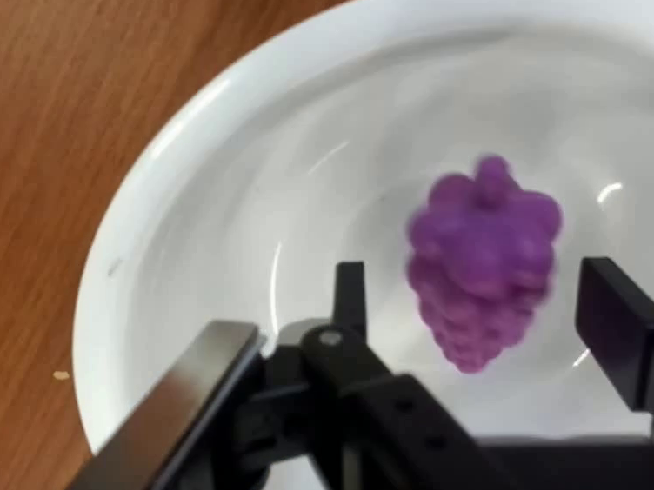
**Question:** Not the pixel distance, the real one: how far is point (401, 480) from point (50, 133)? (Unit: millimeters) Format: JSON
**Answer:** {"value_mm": 182}

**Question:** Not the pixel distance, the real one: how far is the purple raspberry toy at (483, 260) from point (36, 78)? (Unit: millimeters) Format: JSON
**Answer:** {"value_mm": 153}

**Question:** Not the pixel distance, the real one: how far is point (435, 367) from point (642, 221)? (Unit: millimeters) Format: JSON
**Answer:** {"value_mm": 93}

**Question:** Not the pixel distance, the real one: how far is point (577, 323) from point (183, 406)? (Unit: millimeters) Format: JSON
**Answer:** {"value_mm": 112}

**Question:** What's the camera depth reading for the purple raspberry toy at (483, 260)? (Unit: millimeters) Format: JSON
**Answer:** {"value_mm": 159}

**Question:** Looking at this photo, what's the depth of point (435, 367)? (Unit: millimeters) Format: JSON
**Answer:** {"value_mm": 245}

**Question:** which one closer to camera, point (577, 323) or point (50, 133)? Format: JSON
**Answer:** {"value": "point (577, 323)"}

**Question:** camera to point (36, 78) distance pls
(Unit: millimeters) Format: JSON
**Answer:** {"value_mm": 210}

